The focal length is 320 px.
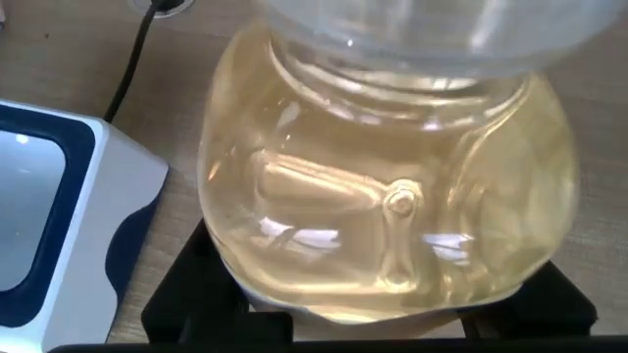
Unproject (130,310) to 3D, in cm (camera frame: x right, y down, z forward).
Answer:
(-10.9, 8.0, 18.9)

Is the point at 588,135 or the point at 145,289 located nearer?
the point at 145,289

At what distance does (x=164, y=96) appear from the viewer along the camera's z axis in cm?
24.1

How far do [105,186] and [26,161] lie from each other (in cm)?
3.8

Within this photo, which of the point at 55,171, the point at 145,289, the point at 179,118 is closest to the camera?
the point at 55,171

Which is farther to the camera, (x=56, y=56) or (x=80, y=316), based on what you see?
(x=56, y=56)

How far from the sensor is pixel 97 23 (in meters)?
0.263

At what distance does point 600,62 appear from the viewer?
273 mm

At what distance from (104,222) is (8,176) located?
47 mm

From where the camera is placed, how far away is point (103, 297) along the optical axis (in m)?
0.165

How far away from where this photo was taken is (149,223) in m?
0.194

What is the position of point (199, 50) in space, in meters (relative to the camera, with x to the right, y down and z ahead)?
(-0.093, -0.102, 0.258)

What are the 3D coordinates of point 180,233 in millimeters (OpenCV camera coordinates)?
(-86, 37, 206)

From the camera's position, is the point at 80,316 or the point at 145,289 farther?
the point at 145,289

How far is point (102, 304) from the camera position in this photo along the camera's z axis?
16.6 centimetres

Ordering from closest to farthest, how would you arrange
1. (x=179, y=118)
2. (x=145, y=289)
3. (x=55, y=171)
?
1. (x=55, y=171)
2. (x=145, y=289)
3. (x=179, y=118)

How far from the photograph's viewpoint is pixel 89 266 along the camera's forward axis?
5.97 inches

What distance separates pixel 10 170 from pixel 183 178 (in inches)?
3.48

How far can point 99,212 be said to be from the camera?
0.152 meters

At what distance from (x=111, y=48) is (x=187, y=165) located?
12.5cm

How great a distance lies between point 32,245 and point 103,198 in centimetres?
3.4

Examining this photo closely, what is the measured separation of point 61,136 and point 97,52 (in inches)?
5.48

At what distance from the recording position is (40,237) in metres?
0.144
